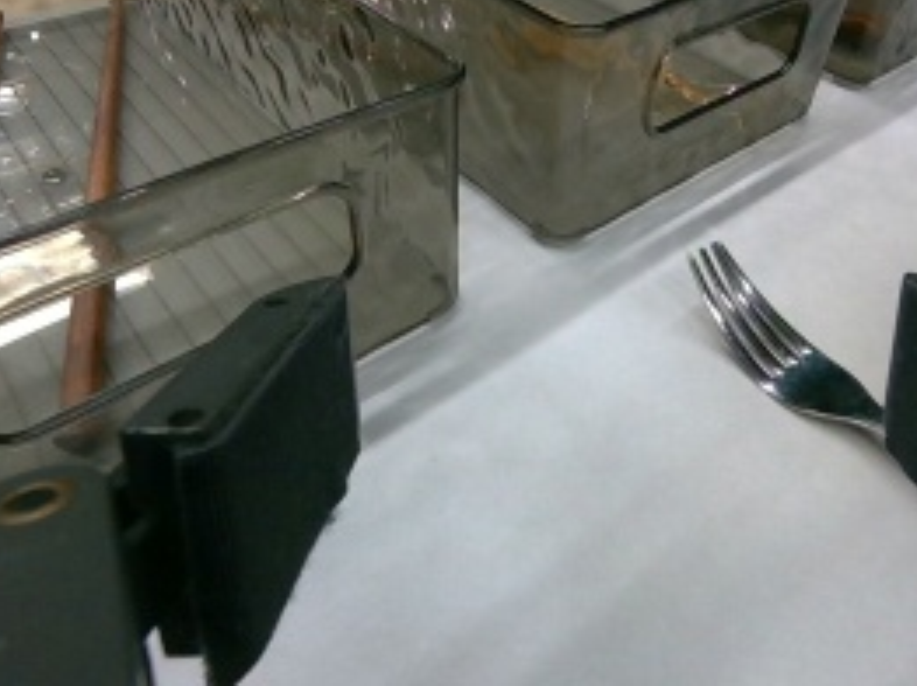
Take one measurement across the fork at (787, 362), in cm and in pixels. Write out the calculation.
Physical size ≈ 6.3 cm
Edges: (691, 266), (847, 422)
Apparent size = √((847 − 691)² + (422 − 266)²) = 221 px
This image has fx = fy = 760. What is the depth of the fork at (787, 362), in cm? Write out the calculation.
Depth = focal length × physical size / apparent size = 760 × 6.3 / 221 = 21.7 cm
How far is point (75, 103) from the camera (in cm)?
28.5
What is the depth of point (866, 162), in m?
0.303
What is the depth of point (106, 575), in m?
0.053
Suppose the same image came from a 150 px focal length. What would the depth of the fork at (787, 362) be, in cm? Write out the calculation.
Depth = focal length × physical size / apparent size = 150 × 6.3 / 221 = 4.3 cm
